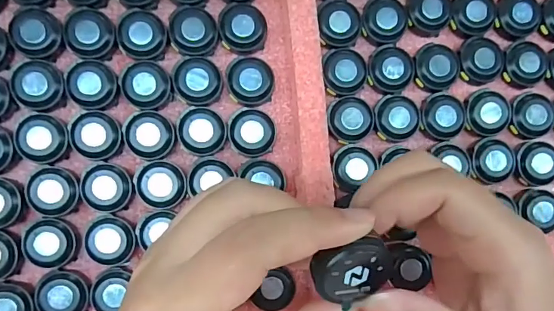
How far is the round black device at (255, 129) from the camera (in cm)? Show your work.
Opposite edges: (252, 109), (252, 156)
Actual size: about 3.0 cm
Size in the image = 156 - 109 = 47 px
Focal length: about 440 px
Depth = focal length * actual size / size in the image = 440 * 3.0 / 47 = 28.1 cm
